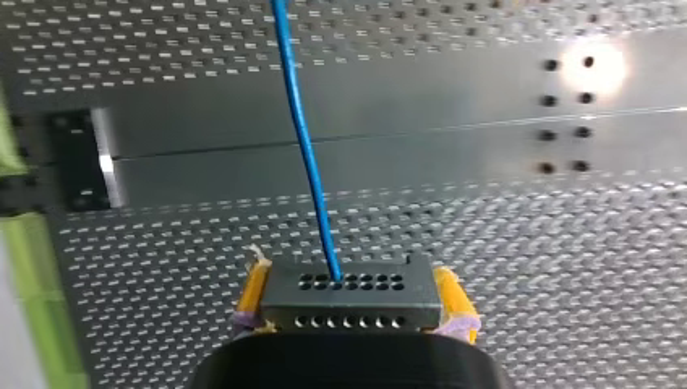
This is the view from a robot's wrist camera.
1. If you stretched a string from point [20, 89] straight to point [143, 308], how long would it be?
Roughly 24.6 cm in a straight line.
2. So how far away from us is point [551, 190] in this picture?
About 45.0 cm from the camera.
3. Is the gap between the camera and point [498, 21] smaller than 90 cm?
Yes
